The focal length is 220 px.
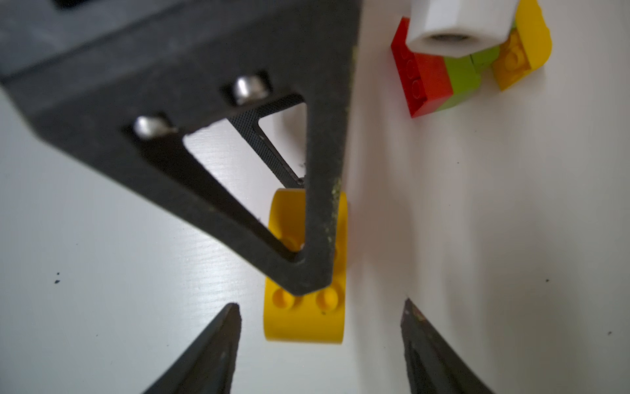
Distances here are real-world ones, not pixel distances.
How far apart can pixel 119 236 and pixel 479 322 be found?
0.964 ft

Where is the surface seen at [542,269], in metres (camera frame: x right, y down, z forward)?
(0.179, 0.055, 0.175)

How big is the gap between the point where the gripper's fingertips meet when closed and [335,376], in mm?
112

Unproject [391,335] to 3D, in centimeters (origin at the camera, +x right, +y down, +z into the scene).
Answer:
(5.8, 10.3, 17.3)

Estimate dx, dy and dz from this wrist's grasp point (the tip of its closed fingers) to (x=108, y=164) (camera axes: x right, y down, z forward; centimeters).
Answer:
(-4.6, -5.7, -4.7)

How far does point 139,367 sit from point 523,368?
0.30 m

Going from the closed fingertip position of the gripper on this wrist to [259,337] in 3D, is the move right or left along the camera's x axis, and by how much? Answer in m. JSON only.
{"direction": "left", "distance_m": 0.046}

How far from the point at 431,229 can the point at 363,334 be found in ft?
0.31

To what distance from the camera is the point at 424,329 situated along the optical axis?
0.08 metres

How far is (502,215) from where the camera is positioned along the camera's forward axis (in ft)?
0.58

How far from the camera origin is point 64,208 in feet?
0.59

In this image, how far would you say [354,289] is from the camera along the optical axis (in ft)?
0.57

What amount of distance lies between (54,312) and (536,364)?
38.2 cm

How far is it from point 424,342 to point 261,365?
0.485 feet

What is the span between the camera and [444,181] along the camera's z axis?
0.18m

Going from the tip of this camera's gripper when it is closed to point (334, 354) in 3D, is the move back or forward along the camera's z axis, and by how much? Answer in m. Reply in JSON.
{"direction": "forward", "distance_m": 0.077}

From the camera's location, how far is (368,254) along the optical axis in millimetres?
176

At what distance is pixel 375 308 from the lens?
6.85 inches

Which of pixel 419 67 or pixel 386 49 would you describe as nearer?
pixel 419 67

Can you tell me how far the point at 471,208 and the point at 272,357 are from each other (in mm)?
193

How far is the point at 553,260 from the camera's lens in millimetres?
176

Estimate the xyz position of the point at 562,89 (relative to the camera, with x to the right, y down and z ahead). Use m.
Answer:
(0.205, -0.082, 0.183)

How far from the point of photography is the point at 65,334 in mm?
175
